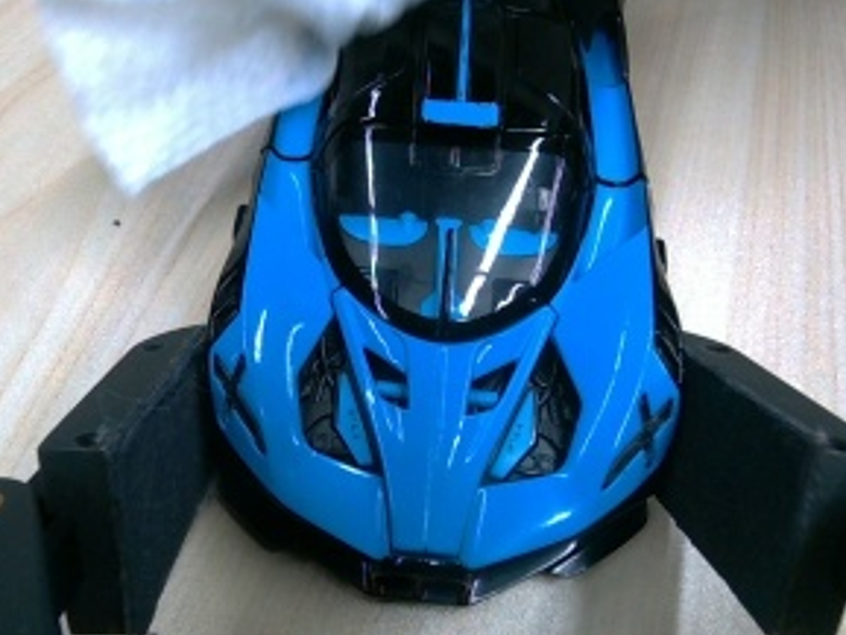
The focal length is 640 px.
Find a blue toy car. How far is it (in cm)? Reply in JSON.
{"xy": [449, 361], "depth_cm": 8.0}
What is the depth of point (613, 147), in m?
0.10
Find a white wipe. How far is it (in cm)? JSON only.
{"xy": [188, 54], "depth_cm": 10.6}
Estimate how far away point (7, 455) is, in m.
0.10
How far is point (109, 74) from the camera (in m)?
0.10
